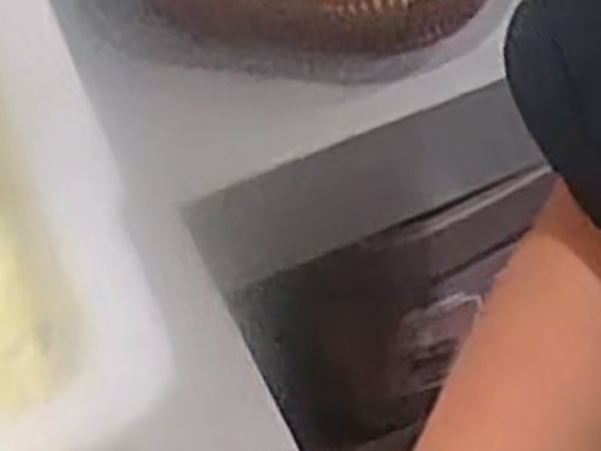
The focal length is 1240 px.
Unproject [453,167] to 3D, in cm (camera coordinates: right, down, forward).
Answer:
(8.2, -3.1, 66.2)

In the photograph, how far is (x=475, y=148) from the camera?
0.66 metres

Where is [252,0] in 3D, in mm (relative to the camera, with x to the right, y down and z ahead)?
(-22, -109, 618)

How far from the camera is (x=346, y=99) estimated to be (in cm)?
63.2

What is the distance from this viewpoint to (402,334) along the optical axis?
76.9 centimetres

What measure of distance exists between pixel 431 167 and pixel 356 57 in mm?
70

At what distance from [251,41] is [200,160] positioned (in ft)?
0.23

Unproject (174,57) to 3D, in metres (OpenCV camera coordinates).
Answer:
(-0.064, -0.087, 0.666)

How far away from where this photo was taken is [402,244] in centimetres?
72.3

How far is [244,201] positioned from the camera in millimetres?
622

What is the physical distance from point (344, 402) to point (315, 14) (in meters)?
0.27

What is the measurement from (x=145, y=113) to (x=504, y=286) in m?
0.31

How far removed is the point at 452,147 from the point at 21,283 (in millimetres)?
229

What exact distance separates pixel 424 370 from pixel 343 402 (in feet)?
0.18

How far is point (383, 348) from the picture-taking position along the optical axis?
0.77 m

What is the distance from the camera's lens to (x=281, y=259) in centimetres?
65.8

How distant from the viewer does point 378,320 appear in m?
0.76

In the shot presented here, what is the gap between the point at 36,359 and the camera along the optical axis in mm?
531
